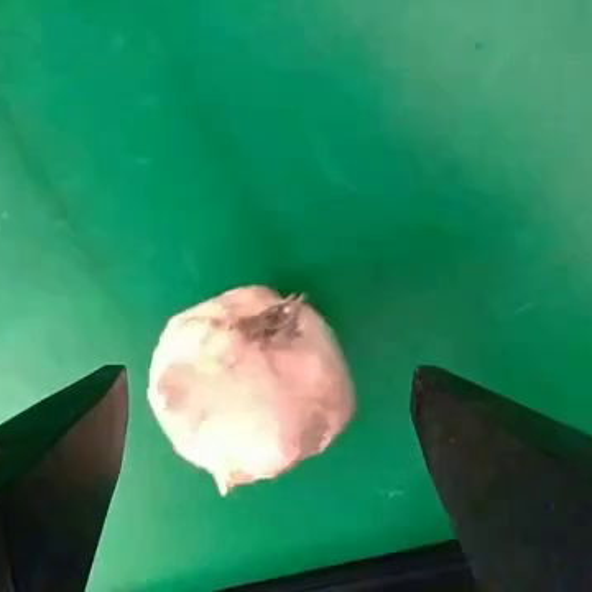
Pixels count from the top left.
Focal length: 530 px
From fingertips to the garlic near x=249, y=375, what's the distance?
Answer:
The gap is 12 mm.
